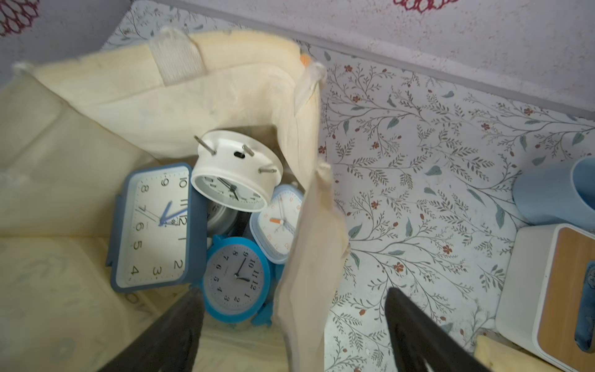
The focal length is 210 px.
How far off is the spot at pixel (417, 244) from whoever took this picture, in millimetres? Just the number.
368
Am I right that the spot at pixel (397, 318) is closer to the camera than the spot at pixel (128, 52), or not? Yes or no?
yes
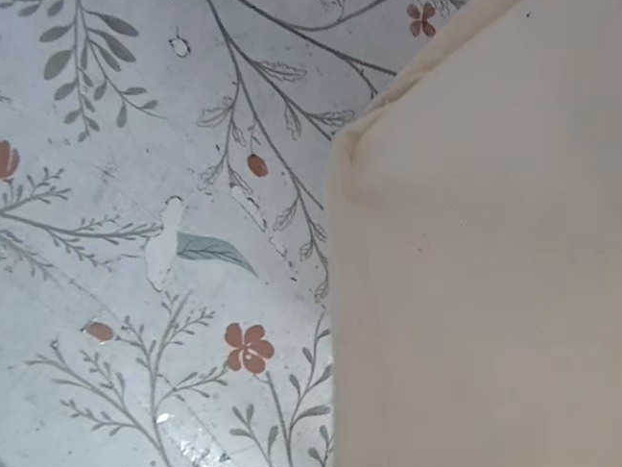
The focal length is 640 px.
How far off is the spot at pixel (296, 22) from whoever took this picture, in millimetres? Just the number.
243
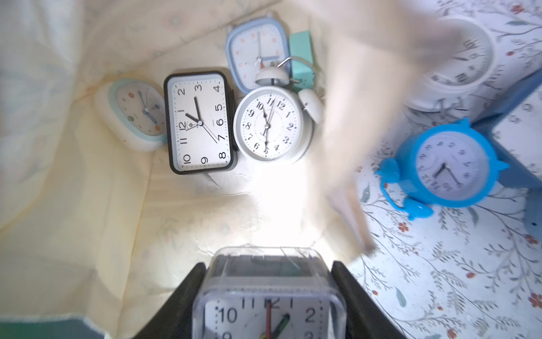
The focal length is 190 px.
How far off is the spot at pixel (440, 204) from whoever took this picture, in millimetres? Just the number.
255
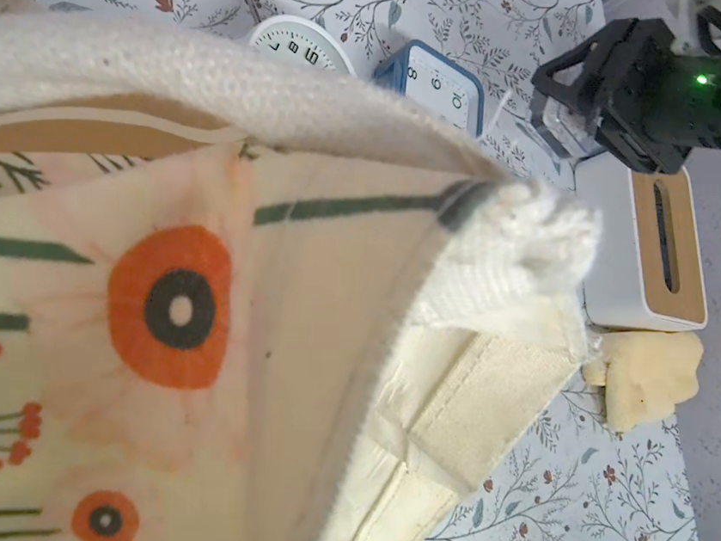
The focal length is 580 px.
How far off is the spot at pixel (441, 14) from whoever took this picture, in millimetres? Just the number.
587
